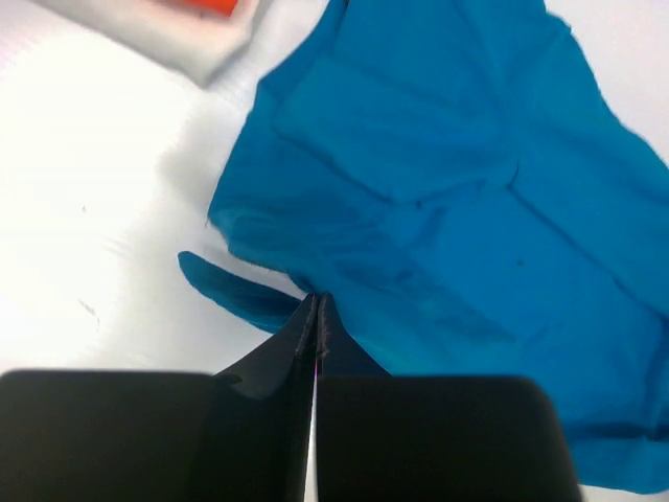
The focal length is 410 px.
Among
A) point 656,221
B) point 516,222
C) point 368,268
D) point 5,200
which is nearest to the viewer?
point 5,200

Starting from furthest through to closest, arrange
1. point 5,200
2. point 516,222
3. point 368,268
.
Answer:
1. point 516,222
2. point 368,268
3. point 5,200

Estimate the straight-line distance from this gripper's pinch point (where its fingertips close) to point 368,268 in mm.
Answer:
138

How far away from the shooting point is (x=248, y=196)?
0.254 m

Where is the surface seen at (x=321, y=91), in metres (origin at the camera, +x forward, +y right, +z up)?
(0.257, -0.008, 0.102)

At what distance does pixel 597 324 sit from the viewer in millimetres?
392

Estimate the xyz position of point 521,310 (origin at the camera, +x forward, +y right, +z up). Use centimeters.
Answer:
(35.4, 16.1, -4.8)

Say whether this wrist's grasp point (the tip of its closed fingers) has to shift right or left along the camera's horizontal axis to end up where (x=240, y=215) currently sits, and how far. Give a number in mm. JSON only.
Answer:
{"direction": "left", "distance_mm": 51}

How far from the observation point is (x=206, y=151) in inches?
9.74

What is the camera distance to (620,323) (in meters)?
0.403

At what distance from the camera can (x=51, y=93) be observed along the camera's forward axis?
0.708ft

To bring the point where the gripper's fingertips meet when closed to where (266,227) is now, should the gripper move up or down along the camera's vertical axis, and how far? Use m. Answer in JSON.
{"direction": "up", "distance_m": 0.033}

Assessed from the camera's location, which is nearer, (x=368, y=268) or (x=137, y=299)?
(x=137, y=299)

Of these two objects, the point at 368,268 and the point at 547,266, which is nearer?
the point at 368,268

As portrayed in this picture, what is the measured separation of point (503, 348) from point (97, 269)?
0.315 metres

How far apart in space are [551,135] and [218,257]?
27.1cm

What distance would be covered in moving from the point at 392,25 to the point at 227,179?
0.146 metres

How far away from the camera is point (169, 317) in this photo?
0.854 ft

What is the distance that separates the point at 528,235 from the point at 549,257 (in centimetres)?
3.3

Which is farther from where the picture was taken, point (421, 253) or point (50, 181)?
point (421, 253)

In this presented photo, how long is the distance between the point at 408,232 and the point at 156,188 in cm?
17.1

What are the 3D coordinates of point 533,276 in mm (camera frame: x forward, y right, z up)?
(350, 171, -19)

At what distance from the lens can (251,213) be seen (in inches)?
9.89

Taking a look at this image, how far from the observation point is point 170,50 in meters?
0.208

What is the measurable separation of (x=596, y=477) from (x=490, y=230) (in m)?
0.285

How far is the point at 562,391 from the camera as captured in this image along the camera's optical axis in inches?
15.59

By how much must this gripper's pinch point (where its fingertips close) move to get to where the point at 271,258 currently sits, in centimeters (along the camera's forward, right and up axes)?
(9.0, -3.1, 1.4)
